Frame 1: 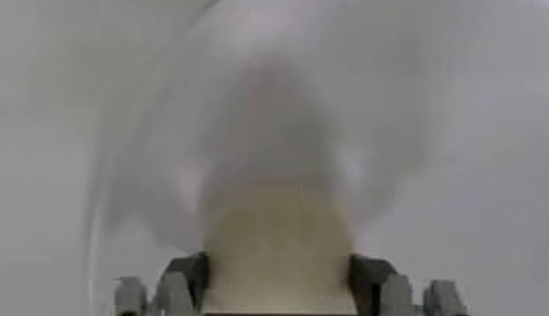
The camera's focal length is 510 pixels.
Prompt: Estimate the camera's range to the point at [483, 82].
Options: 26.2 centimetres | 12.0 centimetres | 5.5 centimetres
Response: 26.2 centimetres

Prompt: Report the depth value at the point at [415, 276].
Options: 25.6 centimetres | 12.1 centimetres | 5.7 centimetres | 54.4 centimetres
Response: 25.6 centimetres

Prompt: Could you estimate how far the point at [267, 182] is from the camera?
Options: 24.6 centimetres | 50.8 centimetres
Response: 24.6 centimetres

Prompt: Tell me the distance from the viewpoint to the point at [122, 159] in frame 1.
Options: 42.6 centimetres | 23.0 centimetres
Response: 23.0 centimetres

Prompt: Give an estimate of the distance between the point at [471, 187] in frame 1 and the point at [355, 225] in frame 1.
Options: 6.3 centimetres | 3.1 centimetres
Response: 6.3 centimetres

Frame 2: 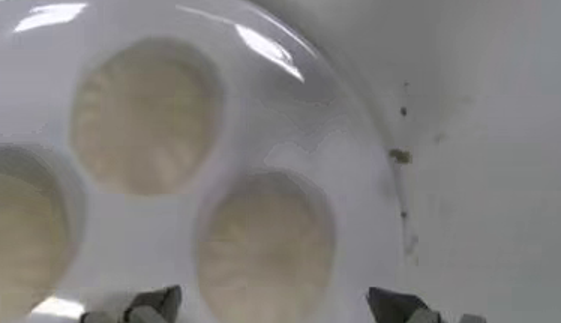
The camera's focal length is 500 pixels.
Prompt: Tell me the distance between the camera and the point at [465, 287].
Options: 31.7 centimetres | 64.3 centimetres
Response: 31.7 centimetres

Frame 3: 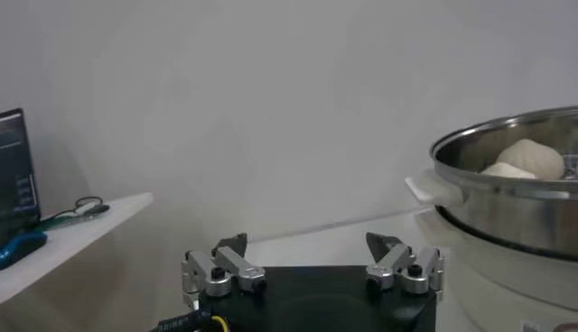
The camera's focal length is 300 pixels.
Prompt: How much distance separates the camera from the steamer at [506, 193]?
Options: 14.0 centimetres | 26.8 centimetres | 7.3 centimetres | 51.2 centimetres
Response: 26.8 centimetres

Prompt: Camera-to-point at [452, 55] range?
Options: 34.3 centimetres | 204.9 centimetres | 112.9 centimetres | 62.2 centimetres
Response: 62.2 centimetres

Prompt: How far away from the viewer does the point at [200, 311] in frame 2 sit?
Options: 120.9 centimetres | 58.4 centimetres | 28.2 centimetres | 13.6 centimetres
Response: 28.2 centimetres

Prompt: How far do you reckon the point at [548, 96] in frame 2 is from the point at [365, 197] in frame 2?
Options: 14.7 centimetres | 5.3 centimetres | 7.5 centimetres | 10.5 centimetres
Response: 14.7 centimetres

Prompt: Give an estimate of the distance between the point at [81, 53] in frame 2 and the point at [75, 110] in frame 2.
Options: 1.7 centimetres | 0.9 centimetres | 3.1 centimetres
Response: 3.1 centimetres

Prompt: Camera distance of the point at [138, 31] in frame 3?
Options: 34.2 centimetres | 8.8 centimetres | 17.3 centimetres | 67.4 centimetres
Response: 67.4 centimetres

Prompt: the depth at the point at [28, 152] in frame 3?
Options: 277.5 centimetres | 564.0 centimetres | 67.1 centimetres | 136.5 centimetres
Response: 67.1 centimetres

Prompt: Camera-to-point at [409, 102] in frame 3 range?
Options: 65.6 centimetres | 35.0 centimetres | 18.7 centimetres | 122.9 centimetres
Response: 65.6 centimetres

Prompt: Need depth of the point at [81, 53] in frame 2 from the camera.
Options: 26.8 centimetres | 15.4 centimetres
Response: 26.8 centimetres

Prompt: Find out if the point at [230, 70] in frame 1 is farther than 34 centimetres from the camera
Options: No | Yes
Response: No

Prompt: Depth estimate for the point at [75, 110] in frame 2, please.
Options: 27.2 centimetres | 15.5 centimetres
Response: 27.2 centimetres

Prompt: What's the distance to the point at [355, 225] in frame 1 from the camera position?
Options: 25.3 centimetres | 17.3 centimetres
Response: 25.3 centimetres

